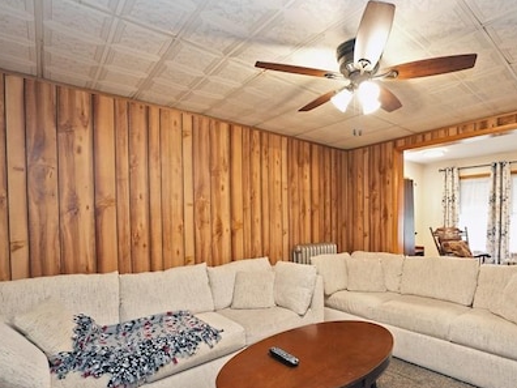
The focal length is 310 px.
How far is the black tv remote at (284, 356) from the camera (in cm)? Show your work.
Opposite edges: (269, 349), (299, 364)
Physical size ~ 19.5 cm
Size in the image = sqrt((299 - 269)**2 + (364 - 349)**2) = 34 px
Depth = focal length * physical size / size in the image = 310 * 19.5 / 34 = 177.8 cm
